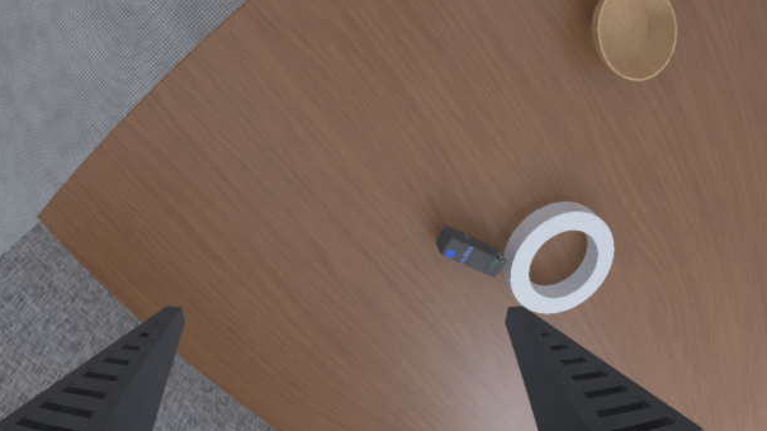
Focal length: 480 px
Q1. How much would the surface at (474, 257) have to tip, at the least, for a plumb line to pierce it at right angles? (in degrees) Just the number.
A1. 0

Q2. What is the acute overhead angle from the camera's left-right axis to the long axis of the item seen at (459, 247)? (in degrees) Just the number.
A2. 29

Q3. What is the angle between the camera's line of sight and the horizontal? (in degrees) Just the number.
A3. 65

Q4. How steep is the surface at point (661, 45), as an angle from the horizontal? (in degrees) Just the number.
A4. 70

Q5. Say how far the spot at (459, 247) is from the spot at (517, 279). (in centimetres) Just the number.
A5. 7

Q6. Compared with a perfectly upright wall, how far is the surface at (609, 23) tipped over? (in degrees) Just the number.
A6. 90

